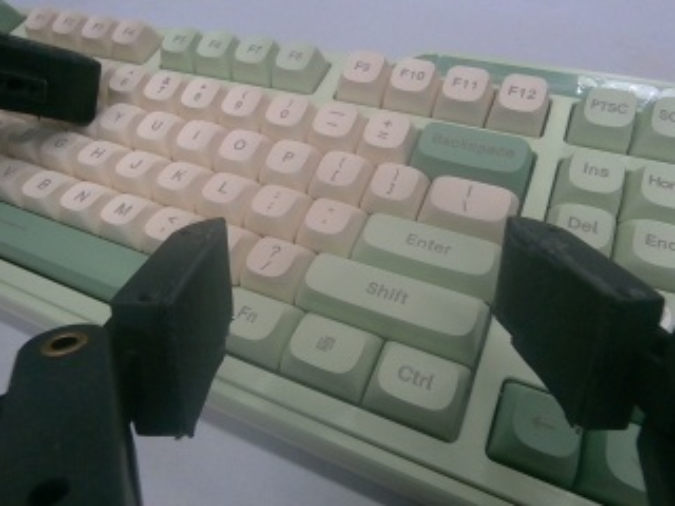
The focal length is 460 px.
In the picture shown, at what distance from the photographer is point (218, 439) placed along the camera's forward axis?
13.3 cm

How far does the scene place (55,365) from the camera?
61 mm

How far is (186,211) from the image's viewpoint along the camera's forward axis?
0.149m

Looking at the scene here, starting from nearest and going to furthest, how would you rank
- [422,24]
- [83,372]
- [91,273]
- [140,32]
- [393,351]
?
1. [83,372]
2. [393,351]
3. [91,273]
4. [140,32]
5. [422,24]

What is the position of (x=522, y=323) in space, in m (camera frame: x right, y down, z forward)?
(0.036, 0.014, 0.089)

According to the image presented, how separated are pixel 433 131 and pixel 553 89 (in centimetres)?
5.1

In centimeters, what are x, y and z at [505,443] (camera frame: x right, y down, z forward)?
(3.7, 4.2, 10.2)

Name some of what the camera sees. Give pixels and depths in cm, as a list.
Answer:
- keyboard (433, 159): 14.4 cm

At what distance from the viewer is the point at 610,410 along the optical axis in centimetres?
7.2

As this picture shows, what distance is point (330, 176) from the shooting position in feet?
0.484

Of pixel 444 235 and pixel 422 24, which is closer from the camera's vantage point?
pixel 444 235

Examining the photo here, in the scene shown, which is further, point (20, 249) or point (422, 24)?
point (422, 24)

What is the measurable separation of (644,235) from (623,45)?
0.507 feet

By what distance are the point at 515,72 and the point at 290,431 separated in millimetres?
146

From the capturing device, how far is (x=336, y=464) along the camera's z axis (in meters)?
0.126

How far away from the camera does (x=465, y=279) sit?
0.123 meters

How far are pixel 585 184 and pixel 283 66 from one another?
0.375ft

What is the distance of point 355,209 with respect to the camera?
0.459ft
